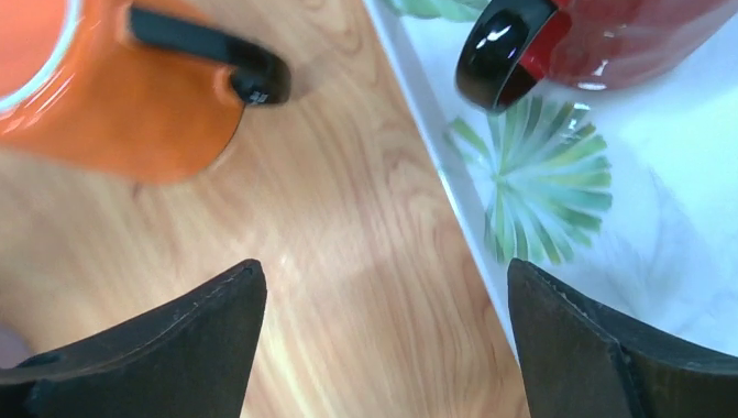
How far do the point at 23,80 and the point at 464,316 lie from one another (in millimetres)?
175

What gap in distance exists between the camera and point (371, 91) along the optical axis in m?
0.213

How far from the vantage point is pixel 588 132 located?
0.184m

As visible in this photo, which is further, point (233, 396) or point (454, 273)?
point (454, 273)

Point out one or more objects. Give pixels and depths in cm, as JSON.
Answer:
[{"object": "red mug", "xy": [629, 11], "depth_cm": 11.9}, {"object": "orange mug", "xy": [91, 77], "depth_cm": 15.1}]

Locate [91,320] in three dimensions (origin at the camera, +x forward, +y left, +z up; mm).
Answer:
(235, 136, -55)

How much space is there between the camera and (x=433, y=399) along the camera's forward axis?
7.63 inches

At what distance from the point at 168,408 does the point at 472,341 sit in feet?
0.441

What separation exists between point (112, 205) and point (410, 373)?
16.6 centimetres

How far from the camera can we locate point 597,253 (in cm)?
17.9

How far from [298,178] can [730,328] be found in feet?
0.594

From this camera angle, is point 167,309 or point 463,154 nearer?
point 167,309

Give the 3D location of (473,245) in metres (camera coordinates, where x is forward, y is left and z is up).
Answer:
(0.176, -0.039, -0.014)

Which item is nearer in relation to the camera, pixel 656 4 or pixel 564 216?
pixel 656 4

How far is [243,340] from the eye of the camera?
5.02 inches

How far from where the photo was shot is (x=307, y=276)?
0.693 ft

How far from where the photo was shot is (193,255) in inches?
8.86

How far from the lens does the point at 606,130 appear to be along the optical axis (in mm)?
182
